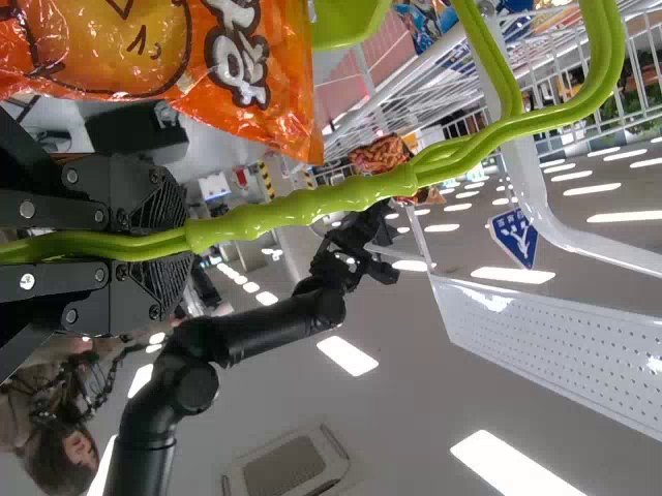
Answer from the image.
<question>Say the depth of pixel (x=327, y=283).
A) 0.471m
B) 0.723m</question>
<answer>B)</answer>
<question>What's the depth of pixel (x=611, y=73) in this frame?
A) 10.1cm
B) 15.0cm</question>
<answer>B)</answer>
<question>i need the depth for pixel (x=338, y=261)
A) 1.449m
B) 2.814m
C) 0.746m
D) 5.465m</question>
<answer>C)</answer>
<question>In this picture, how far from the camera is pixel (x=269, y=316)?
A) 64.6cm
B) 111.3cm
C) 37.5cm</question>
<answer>A)</answer>
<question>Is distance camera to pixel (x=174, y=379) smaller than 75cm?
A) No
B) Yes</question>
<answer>B)</answer>
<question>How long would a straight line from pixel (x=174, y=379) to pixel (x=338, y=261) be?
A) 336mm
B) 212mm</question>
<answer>A)</answer>
